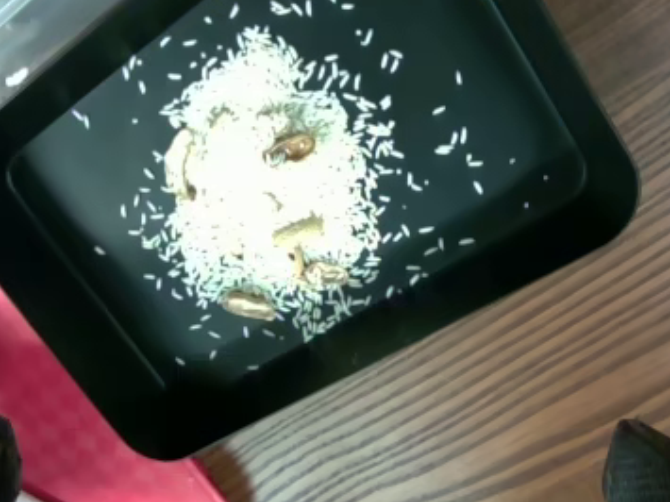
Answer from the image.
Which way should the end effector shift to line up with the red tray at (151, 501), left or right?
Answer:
Left
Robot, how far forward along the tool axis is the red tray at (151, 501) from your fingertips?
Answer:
7.7 in
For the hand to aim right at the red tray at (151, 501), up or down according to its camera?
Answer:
Down
